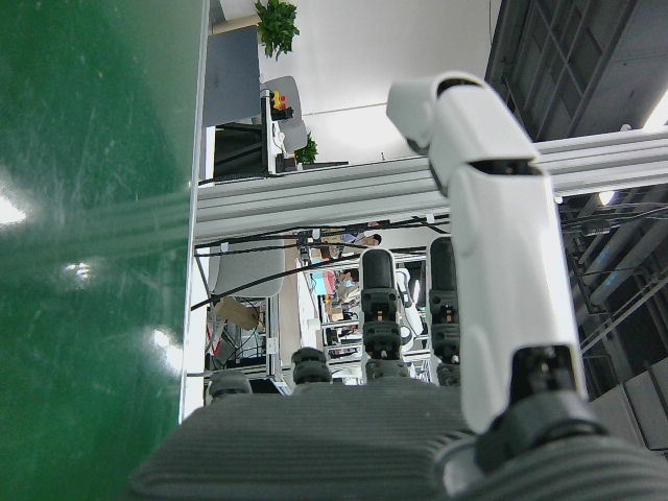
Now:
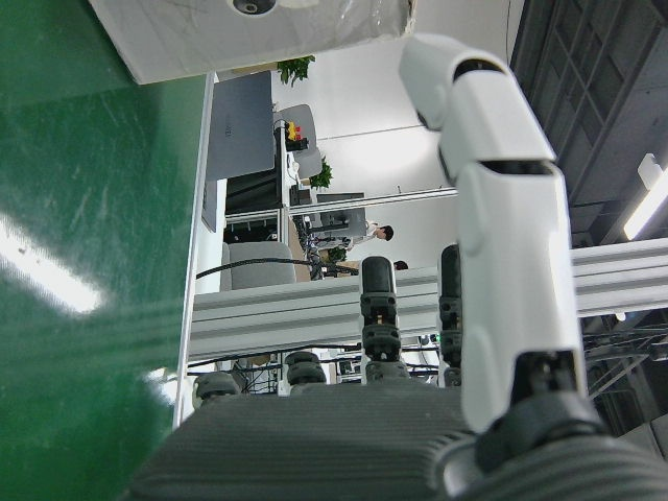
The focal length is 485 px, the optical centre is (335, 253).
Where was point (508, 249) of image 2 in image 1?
moved
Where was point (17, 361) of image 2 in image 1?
[97, 104]
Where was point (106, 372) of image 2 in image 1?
[145, 158]
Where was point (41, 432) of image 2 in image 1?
[111, 161]
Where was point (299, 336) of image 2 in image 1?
[286, 218]
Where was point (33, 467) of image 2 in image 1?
[108, 178]
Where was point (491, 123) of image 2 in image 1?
moved
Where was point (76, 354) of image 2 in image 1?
[127, 130]
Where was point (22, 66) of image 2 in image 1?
out of view
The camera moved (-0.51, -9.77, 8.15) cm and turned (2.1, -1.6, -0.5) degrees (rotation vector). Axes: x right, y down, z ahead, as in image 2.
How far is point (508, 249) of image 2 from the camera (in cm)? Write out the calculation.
Same point in image 1: it moved, so can't triangulate
Depth by eye ~ 8.6 cm
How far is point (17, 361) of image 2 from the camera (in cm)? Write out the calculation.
Same point in image 1: (97, 104)
Lens distortion: small
Corrected for the turn = (97, 104) rotated by (-2.1, 1.6, 0.5) degrees = (117, 123)
Parallax in y = 123 - 361 = -238 px
Pixels from centre = 123 - 253 = -130 px
Depth = (focal length * move down - pixels from centre * move ahead) / parallax = (485 * (-9.77) - (-130) * 8.15) / (-238) = (-4738.45 - (-1059.5)) / (-238) = -3678.95 / (-238) = 15.5 cm
